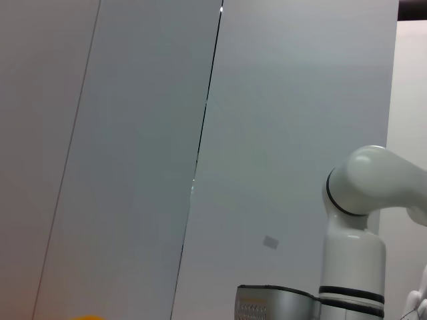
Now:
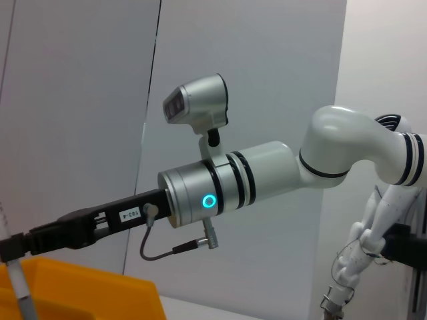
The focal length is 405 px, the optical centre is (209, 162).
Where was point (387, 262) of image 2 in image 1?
out of view
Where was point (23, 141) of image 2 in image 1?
[83, 202]
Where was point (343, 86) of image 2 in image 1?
[393, 146]
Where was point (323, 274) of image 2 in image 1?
out of view
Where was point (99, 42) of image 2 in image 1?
[155, 110]
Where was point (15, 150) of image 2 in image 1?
[76, 210]
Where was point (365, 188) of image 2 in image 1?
[422, 254]
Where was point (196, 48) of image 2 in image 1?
[244, 113]
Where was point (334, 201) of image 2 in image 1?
[388, 267]
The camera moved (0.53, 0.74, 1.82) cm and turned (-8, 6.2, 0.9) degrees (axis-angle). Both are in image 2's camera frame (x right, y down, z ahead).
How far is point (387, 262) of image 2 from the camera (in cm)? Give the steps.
Same point in image 1: out of view, so can't triangulate
Depth: about 229.4 cm
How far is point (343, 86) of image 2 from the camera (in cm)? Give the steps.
Same point in image 1: (393, 146)
Lens distortion: small
Without the rotation = (393, 146) rotated by (8, -6.2, -0.9) degrees = (344, 88)
Disparity in y = 88 - 86 = 2 px, too small to triangulate
Depth: about 258.9 cm
